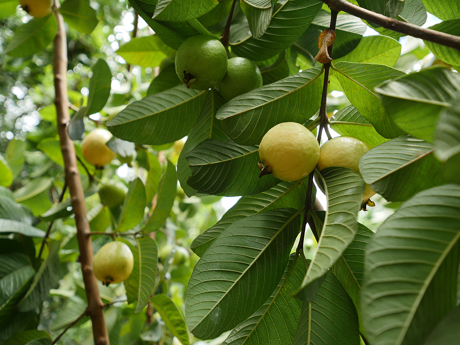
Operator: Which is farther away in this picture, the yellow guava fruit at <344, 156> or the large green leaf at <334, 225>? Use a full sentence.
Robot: Looking at the yellow guava fruit at <344, 156> and the large green leaf at <334, 225>, the one further back is the yellow guava fruit.
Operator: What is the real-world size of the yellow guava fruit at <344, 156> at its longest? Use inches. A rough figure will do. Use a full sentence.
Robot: In real life, the yellow guava fruit at <344, 156> is about 3 inches long.
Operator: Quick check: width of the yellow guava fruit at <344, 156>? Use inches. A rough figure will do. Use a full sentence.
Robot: The width across the yellow guava fruit at <344, 156> works out to 2 inches.
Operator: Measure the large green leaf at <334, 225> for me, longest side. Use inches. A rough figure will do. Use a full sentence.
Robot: The estimated length of the large green leaf at <334, 225> is 4 inches.
